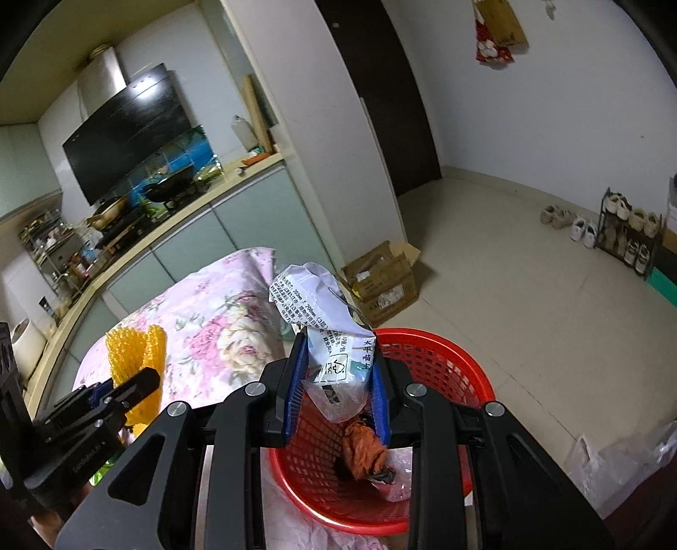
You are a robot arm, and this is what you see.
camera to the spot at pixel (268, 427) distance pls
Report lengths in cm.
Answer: Its depth is about 6.3 centimeters.
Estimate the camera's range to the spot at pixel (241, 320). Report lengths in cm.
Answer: It's 35.3 centimeters away.
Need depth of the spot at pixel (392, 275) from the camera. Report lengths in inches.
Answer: Approximately 41.0 inches.
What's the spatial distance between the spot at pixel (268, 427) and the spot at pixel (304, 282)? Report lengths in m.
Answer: approx 0.068 meters
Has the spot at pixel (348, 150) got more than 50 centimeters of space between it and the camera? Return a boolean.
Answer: True
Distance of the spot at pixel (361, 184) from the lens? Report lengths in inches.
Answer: Roughly 38.4 inches from the viewpoint.
